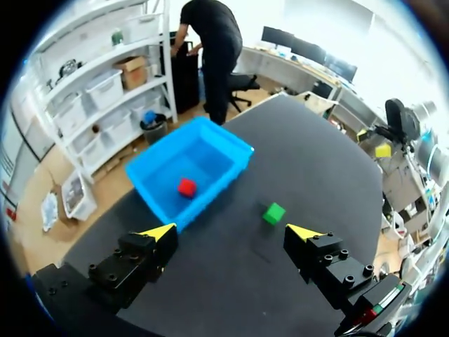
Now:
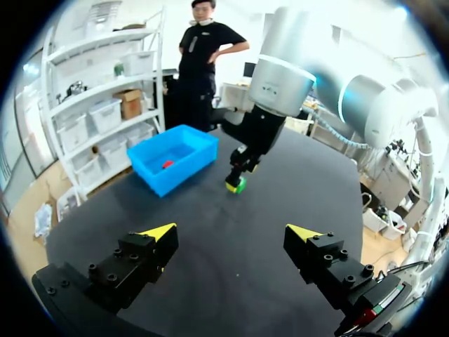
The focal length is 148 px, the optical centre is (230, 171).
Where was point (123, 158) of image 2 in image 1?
[128, 131]
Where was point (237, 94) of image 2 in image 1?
[253, 58]
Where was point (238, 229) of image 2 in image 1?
[271, 271]
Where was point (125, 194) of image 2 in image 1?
[135, 224]
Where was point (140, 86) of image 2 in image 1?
[144, 51]
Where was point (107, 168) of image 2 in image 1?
[111, 144]
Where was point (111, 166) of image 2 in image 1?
[115, 141]
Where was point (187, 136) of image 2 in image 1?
[205, 131]
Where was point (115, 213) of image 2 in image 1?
hidden
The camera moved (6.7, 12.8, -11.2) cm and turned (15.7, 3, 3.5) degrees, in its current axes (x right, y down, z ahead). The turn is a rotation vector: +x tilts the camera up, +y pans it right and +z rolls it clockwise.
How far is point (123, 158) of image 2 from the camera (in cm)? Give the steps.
Match in image 1: (128, 131)
Lens distortion: too large to triangulate
Depth by eye ~ 118.7 cm
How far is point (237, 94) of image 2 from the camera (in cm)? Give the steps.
Match in image 1: (253, 58)
Lens distortion: too large to triangulate
Depth by eye ~ 312.9 cm
